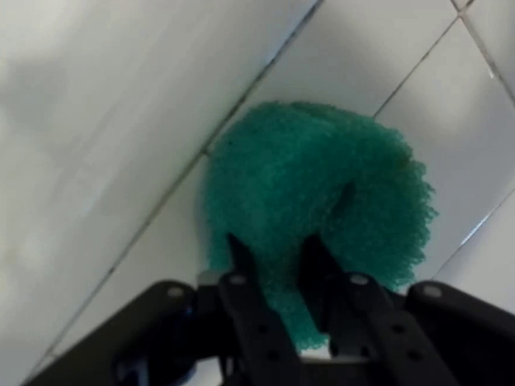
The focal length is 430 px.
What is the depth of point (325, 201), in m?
0.153
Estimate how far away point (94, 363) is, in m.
0.092
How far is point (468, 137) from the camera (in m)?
0.216
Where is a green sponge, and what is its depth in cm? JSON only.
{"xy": [317, 173], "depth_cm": 14.6}
